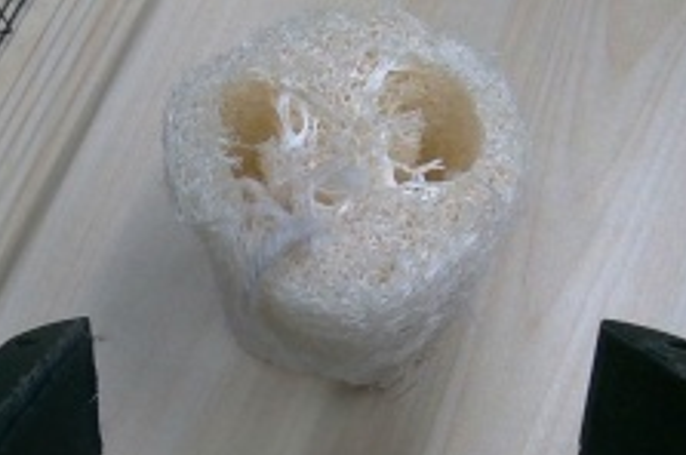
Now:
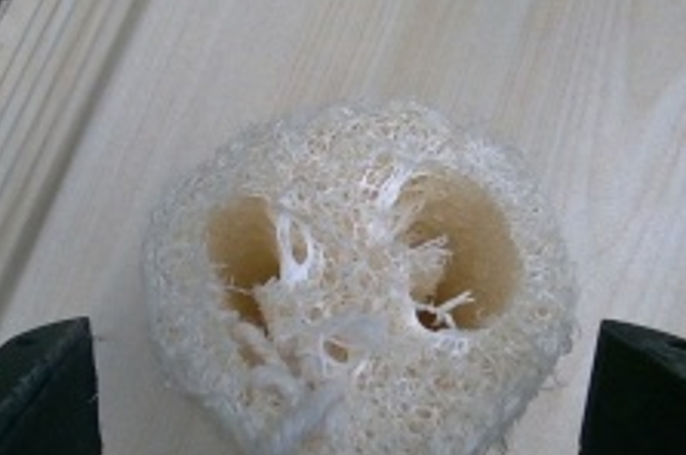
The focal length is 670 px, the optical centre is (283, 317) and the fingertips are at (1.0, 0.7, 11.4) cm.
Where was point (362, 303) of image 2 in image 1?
[347, 159]
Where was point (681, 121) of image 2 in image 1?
[656, 84]
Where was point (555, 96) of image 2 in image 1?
[540, 60]
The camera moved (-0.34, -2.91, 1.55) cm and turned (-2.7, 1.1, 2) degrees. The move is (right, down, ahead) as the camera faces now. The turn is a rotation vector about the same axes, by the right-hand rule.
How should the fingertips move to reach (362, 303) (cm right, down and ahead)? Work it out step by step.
Match in image 1: (347, 159)
Lens distortion: small
With the camera's turn undone = (347, 159) rotated by (2.7, -1.1, -2) degrees = (329, 124)
Parallax in y = 124 - 303 = -179 px
Pixels from centre = 124 - 317 = -193 px
Depth = (focal length · move down - pixels from centre · move ahead) / parallax = (670 · (-2.91) - (-193) · 1.55) / (-179) = (-1949.7 - (-299.15)) / (-179) = -1650.55 / (-179) = 9.2 cm
Right of the camera = (x - centre x) · depth / focal length = (362 - 283) · 9.2 / 670 = 1.1 cm
Down from the camera = (y - centre y) · depth / focal length = (303 - 317) · 9.2 / 670 = -0.2 cm
Offset = (right, down, depth) - fingertips = (1.1, -0.2, 9.2) - (1.0, 0.7, 11.4) = (0.1, -0.9, -2.2) cm
If I closed now, would that point be between the fingertips? maybe
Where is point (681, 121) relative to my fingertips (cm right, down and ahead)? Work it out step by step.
Match in image 1: (656, 84)
Lens distortion: small
With the camera's turn undone = (656, 84) rotated by (2.7, -1.1, -2) degrees = (637, 38)
Parallax in y = 38 - 121 = -83 px
Pixels from centre = 38 - 317 = -279 px
Depth = (focal length · move down - pixels from centre · move ahead) / parallax = (670 · (-2.91) - (-279) · 1.55) / (-83) = (-1949.7 - (-432.45)) / (-83) = -1517.25 / (-83) = 18.3 cm
Right of the camera = (x - centre x) · depth / focal length = (681 - 283) · 18.3 / 670 = 10.9 cm
Down from the camera = (y - centre y) · depth / focal length = (121 - 317) · 18.3 / 670 = -5.4 cm
Offset = (right, down, depth) - fingertips = (10.9, -5.4, 18.3) - (1.0, 0.7, 11.4) = (9.9, -6.1, 6.9) cm
If I closed now, would that point be between the fingertips? no
